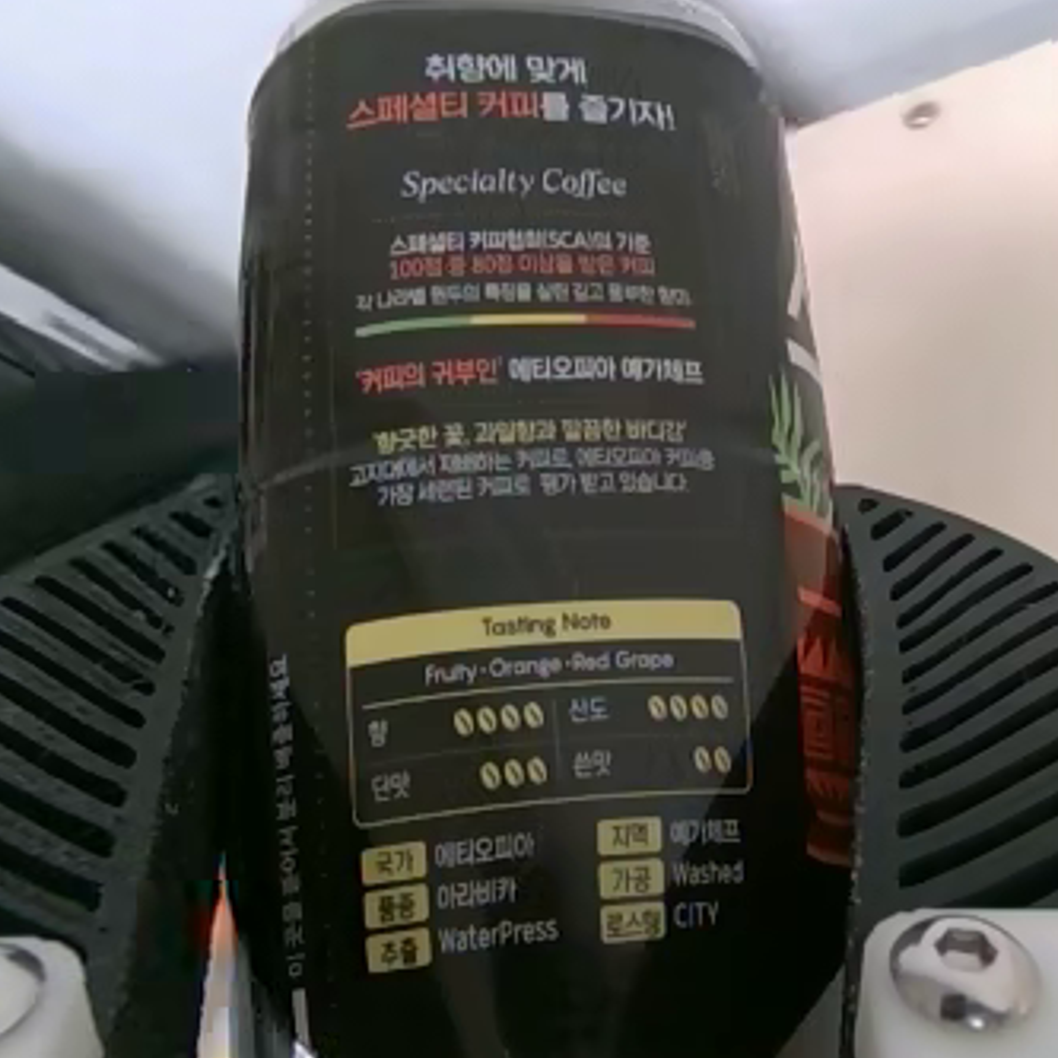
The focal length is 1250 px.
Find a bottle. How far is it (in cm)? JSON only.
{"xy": [551, 684], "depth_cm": 9.3}
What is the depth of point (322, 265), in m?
0.104
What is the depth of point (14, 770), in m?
0.082
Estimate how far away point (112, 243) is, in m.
1.168
